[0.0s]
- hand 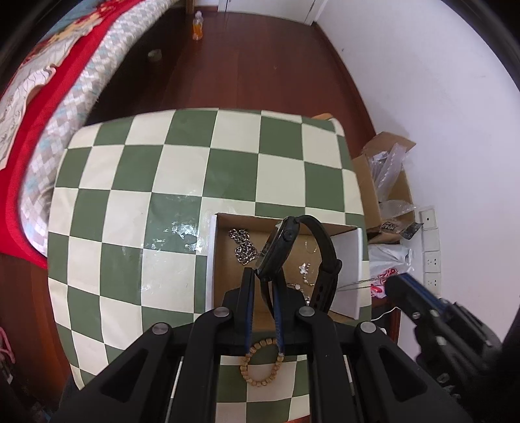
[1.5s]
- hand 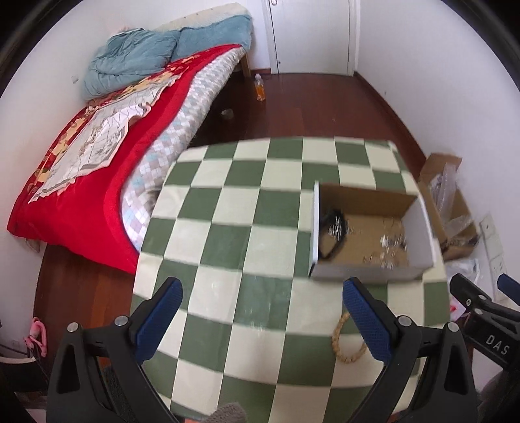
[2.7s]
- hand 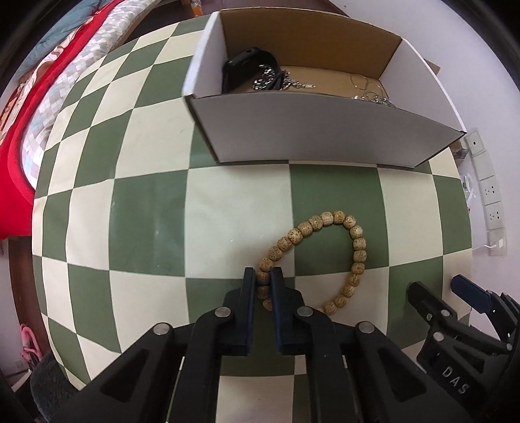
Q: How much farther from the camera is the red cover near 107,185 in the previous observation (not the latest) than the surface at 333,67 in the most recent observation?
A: 8.4 inches
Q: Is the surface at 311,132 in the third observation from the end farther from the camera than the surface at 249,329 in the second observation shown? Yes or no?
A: yes
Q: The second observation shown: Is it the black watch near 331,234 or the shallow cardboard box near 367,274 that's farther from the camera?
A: the black watch
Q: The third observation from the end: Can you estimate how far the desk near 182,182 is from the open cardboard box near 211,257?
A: about 5.3 inches
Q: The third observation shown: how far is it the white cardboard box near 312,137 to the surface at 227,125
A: about 2.0 inches
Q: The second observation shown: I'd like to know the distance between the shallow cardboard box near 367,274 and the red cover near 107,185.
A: about 21.6 inches
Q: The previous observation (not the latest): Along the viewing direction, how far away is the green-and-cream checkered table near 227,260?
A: about 12.0 inches
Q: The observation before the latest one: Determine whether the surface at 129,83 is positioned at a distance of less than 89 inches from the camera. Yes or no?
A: yes
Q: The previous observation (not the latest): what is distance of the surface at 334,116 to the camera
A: about 47.5 inches
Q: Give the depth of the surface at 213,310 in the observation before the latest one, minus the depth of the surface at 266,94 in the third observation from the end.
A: -24.2 inches
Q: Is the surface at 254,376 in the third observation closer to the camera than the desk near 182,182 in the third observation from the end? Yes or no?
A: yes
